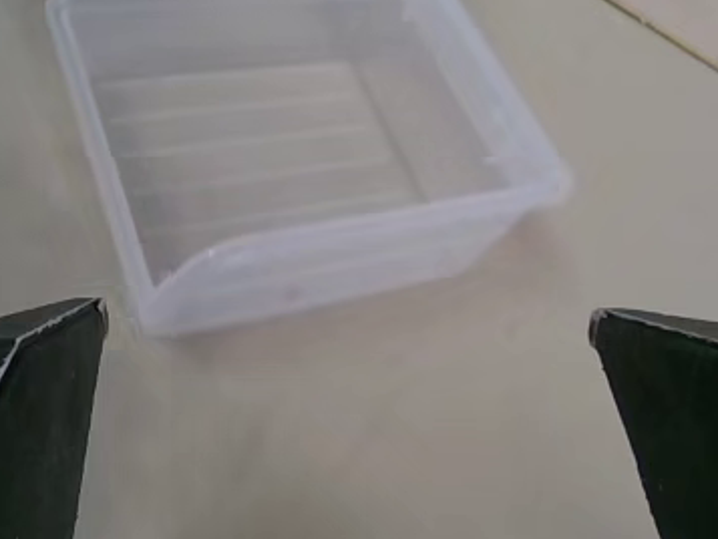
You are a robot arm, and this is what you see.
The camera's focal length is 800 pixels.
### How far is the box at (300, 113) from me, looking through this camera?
24.2 cm

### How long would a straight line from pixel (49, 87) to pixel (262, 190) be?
6.6 cm

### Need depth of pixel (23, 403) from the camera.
7.1 cm

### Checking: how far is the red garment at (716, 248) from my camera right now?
Can't see any red garment

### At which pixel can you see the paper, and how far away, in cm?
Not in view

